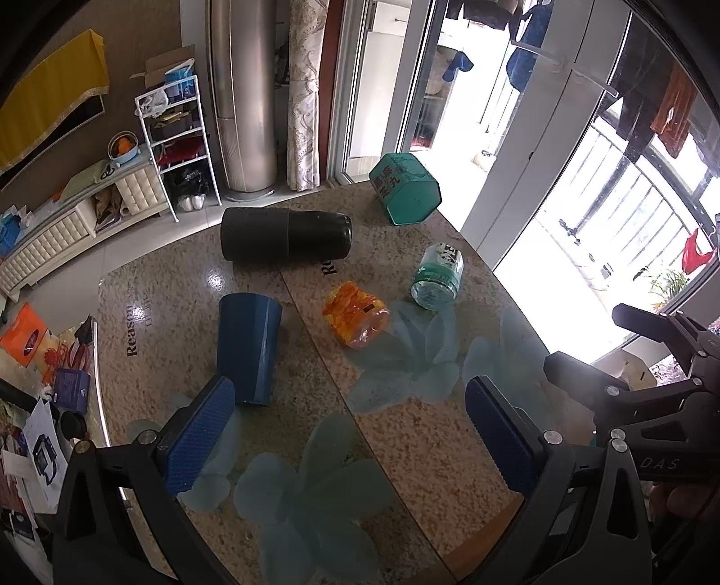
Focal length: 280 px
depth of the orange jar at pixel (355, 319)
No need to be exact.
Close to 30 centimetres.
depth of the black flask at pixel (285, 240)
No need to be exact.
Close to 35 centimetres.
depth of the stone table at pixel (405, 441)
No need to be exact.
Close to 29 centimetres.
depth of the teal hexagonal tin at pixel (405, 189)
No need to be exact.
Close to 40 centimetres.
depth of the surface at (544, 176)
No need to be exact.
Close to 52 centimetres.
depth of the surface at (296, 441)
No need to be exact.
Close to 28 centimetres.
